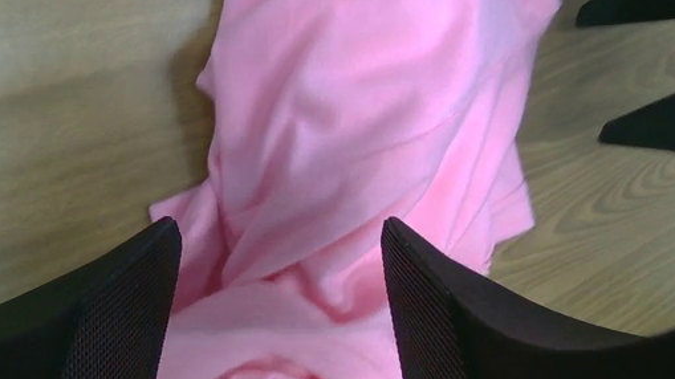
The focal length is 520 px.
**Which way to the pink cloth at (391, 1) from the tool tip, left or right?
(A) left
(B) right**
(B)

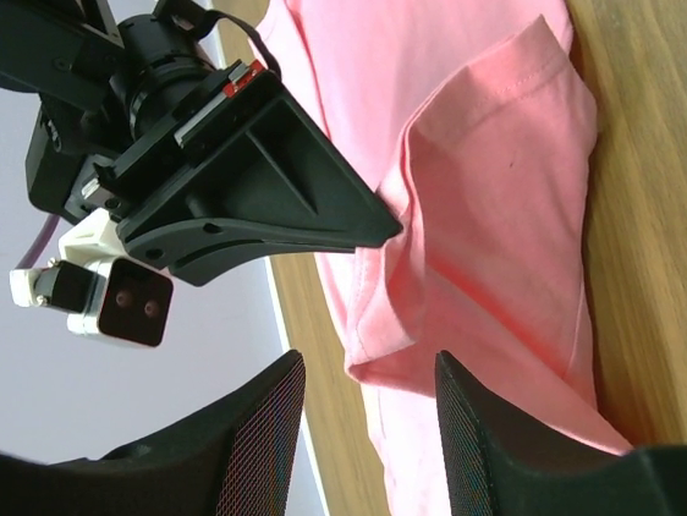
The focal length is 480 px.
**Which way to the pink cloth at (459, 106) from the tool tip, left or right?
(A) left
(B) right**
(B)

